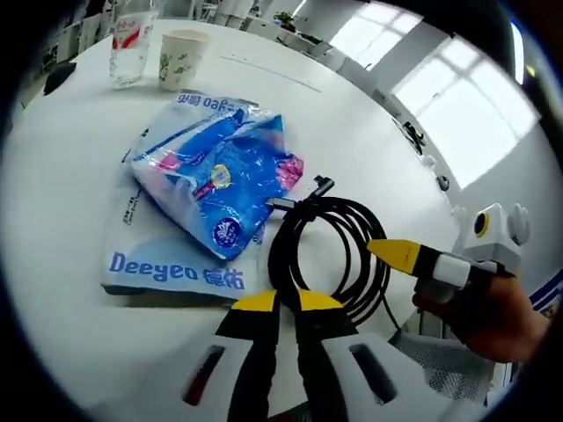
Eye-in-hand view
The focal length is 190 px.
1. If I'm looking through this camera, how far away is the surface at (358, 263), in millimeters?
About 201 millimeters
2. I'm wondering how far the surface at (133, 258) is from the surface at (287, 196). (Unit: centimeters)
About 15.1 centimeters
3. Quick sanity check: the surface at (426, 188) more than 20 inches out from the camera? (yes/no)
Yes
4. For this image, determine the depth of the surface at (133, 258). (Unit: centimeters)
About 8.1 centimeters
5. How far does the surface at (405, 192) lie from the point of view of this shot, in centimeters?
About 42.0 centimeters
